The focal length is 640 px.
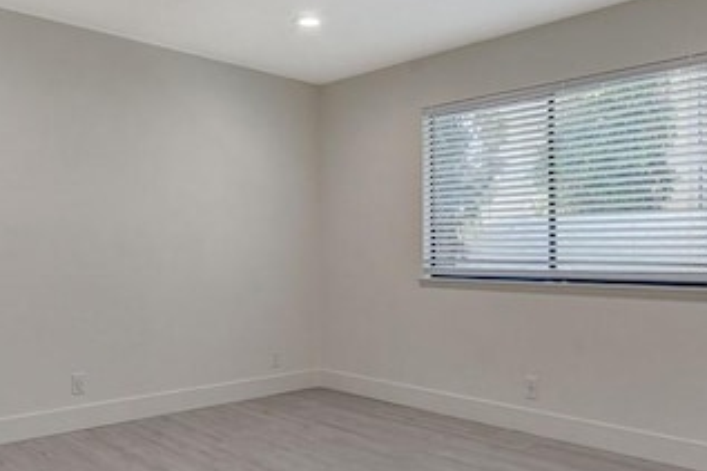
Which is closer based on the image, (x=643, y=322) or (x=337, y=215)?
(x=643, y=322)

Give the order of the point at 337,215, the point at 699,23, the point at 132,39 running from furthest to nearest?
the point at 337,215 → the point at 132,39 → the point at 699,23

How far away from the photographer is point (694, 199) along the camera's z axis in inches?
141

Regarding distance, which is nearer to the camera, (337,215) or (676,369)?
(676,369)

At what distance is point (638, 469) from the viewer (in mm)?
3486

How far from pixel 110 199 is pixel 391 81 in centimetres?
237

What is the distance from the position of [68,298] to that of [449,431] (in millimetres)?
2643

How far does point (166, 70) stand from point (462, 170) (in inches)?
90.1

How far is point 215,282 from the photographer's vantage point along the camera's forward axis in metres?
4.86

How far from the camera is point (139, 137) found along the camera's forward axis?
14.7 ft

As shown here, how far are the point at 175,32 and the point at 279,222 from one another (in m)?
1.75

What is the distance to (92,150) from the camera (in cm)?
422

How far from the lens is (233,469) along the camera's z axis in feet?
11.1

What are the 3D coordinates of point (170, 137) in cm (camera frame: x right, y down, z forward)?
(-136, -72, 464)

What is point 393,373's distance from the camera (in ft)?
16.5

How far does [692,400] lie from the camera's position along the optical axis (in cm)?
353

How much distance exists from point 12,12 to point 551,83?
11.2 feet

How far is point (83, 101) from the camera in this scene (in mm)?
4194

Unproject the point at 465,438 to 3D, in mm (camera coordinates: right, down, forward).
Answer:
(694, 1286, 4040)

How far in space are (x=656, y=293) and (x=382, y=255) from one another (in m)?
2.11

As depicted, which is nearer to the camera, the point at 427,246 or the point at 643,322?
the point at 643,322

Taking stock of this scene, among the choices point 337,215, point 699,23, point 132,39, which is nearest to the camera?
point 699,23

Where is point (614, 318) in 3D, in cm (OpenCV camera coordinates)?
(153, 49, 385)
